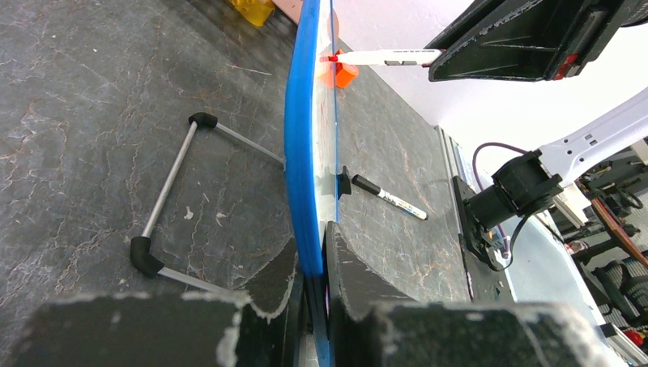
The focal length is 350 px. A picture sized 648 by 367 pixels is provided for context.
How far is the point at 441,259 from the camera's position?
0.461 m

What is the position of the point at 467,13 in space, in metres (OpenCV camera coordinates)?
(0.094, -0.112, 0.230)

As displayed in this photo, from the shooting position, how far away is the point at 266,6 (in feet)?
1.549

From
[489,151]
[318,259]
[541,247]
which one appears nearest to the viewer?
[318,259]

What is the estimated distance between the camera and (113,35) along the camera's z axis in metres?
0.298

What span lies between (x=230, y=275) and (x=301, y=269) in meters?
0.162

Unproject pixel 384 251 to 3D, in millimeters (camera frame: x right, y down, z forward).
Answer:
(66, 75, 385)

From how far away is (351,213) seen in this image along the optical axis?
385 millimetres

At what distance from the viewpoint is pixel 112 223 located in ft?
0.678

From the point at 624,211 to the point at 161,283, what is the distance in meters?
3.632

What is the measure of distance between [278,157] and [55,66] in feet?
0.612

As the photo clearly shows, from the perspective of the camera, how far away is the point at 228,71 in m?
0.381

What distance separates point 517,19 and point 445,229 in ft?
1.164

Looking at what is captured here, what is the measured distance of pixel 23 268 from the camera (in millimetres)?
167

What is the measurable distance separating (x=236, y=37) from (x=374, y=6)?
0.407 m

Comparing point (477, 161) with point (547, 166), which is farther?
point (477, 161)

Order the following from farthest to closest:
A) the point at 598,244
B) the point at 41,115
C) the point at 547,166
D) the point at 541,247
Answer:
1. the point at 598,244
2. the point at 541,247
3. the point at 547,166
4. the point at 41,115

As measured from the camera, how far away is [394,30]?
75.0 centimetres

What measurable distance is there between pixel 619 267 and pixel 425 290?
3.048 metres

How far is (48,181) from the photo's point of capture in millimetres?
197

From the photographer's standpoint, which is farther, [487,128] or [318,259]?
[487,128]

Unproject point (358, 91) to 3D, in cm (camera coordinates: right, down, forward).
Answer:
(6.1, -16.4, 62.4)

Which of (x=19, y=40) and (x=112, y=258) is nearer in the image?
(x=112, y=258)
